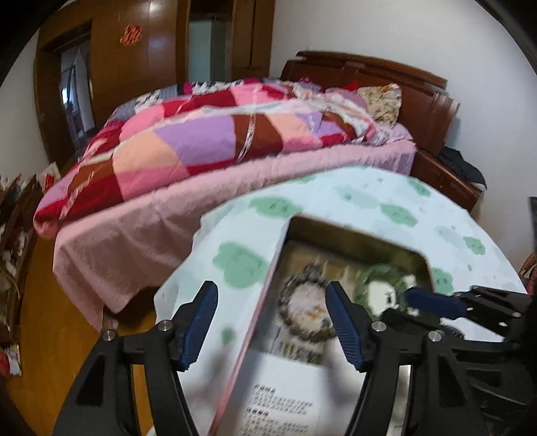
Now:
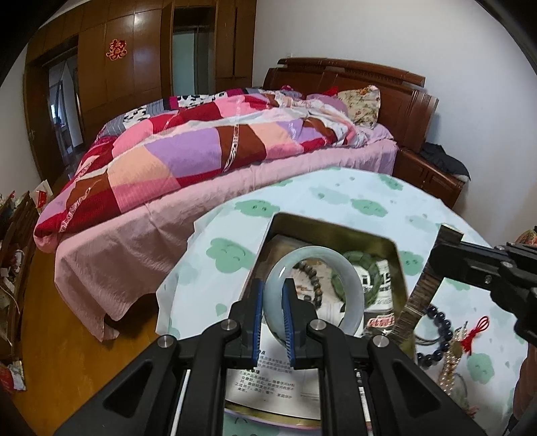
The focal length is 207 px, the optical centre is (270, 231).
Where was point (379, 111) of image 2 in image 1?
[399, 110]
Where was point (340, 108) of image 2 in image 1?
[360, 104]
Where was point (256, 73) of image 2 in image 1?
[274, 64]
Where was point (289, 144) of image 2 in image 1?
[307, 137]
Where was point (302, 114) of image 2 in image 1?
[321, 107]
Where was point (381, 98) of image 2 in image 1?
[401, 98]
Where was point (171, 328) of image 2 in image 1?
hidden
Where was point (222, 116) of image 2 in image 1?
[237, 104]
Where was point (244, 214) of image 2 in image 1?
[261, 214]
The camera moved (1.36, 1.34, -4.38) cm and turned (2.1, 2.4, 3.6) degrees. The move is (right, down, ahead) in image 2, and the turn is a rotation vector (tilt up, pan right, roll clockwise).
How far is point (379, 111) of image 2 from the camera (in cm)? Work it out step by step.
Match in image 1: (399, 110)
Lens distortion: too large to triangulate
Depth: about 123.3 cm
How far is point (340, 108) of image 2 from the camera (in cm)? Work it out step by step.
Match in image 1: (360, 104)
Lens distortion: too large to triangulate
Depth: about 119.6 cm
